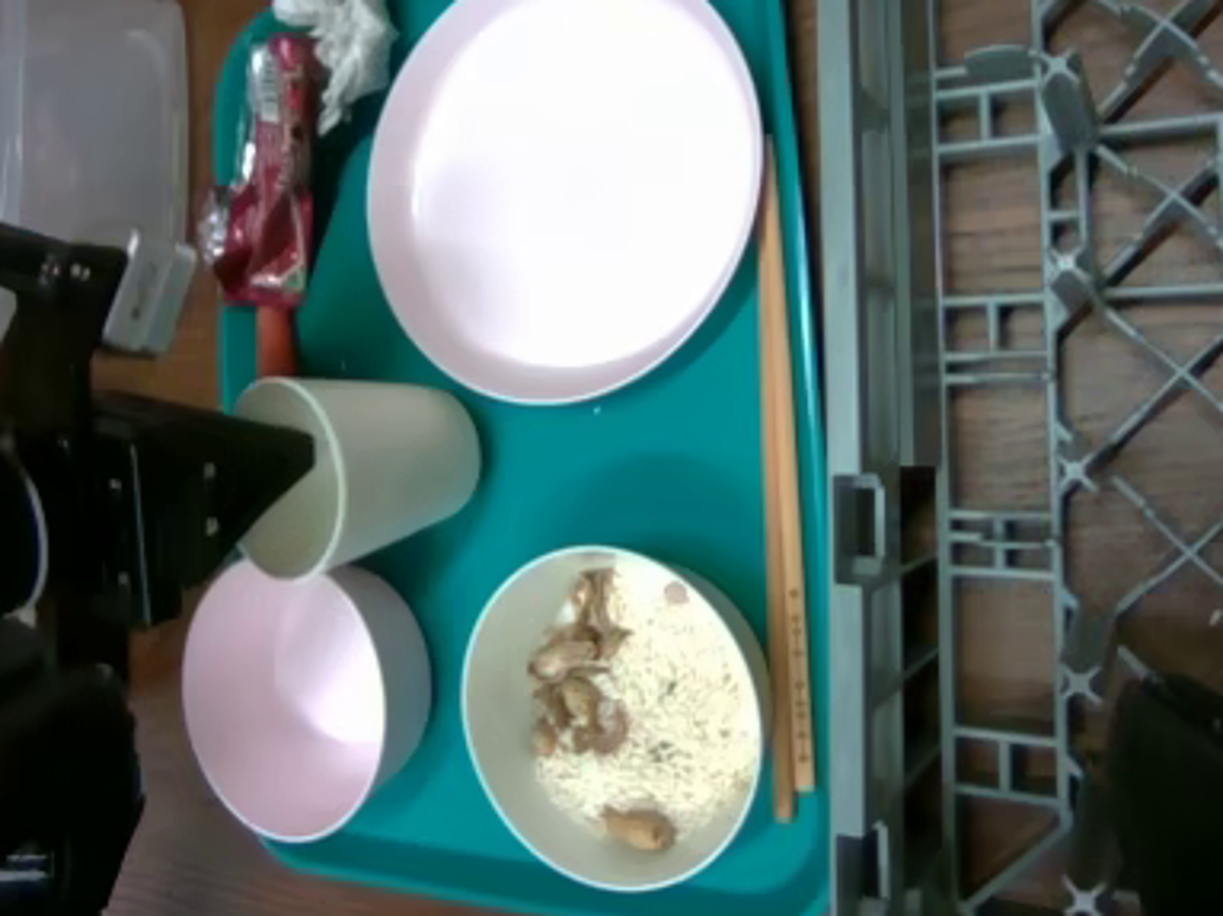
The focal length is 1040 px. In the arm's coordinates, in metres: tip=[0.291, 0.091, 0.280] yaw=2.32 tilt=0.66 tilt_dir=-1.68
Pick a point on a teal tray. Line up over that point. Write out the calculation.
Teal tray: at (627, 467)
Where the gripper would land: (1005, 497)
Offset right in the picture ≈ -0.147 m
Offset up in the picture ≈ 0.005 m
Picture right, in the arm's axes = (cos(yaw), sin(yaw)) = (cos(2.32), sin(2.32)) = (-0.681, 0.732)
Picture up, in the arm's axes = (-sin(yaw), cos(yaw)) = (-0.732, -0.681)
Move = offset right * picture right + offset up * picture up = -0.147 * (-0.681, 0.732) + 0.005 * (-0.732, -0.681) = (0.096, -0.111) m
New position = tip + move = (0.291, 0.091) + (0.096, -0.111) = (0.387, -0.020) m
Length of the move = sqrt(0.096^2 + (-0.111)^2) = 0.147 m
Lined up already (within 0.02 m)? 0.147 >= 0.02, so no
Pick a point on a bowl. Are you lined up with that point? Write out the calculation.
Bowl: at (308, 681)
Where the gripper would land: (1005, 497)
Offset right in the picture ≈ -0.318 m
Offset up in the picture ≈ -0.104 m
Picture right, in the arm's axes = (cos(yaw), sin(yaw)) = (cos(2.32), sin(2.32)) = (-0.681, 0.732)
Picture up, in the arm's axes = (-sin(yaw), cos(yaw)) = (-0.732, -0.681)
Move = offset right * picture right + offset up * picture up = -0.318 * (-0.681, 0.732) + (-0.104) * (-0.732, -0.681) = (0.293, -0.162) m
New position = tip + move = (0.291, 0.091) + (0.293, -0.162) = (0.584, -0.071) m
Length of the move = sqrt(0.293^2 + (-0.162)^2) = 0.335 m
Lined up (within 0.02 m)? 0.335 >= 0.02, so no
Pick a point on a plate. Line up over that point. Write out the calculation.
Plate: at (563, 154)
Where the gripper would land: (1005, 497)
Offset right in the picture ≈ -0.179 m
Offset up in the picture ≈ 0.136 m
Picture right, in the arm's axes = (cos(yaw), sin(yaw)) = (cos(2.32), sin(2.32)) = (-0.681, 0.732)
Picture up, in the arm's axes = (-sin(yaw), cos(yaw)) = (-0.732, -0.681)
Move = offset right * picture right + offset up * picture up = -0.179 * (-0.681, 0.732) + 0.136 * (-0.732, -0.681) = (0.022, -0.224) m
New position = tip + move = (0.291, 0.091) + (0.022, -0.224) = (0.313, -0.133) m
Length of the move = sqrt(0.022^2 + (-0.224)^2) = 0.225 m
Lined up already (within 0.02 m)? 0.225 >= 0.02, so no
